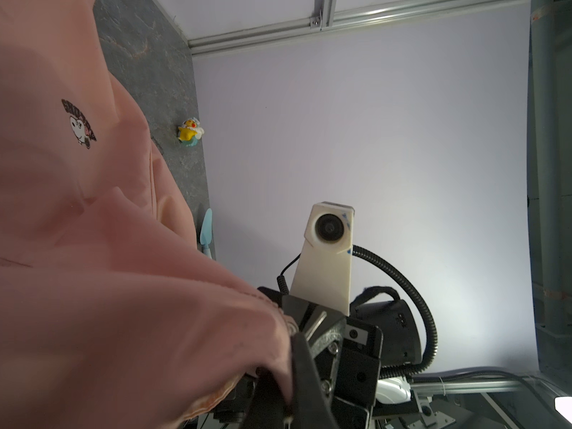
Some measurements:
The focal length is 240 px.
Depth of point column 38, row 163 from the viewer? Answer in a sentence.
From the viewpoint of this photo, point column 38, row 163 is 208mm away.
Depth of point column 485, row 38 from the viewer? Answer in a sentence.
From the viewpoint of this photo, point column 485, row 38 is 664mm away.
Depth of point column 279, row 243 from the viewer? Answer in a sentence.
From the viewpoint of this photo, point column 279, row 243 is 760mm away.
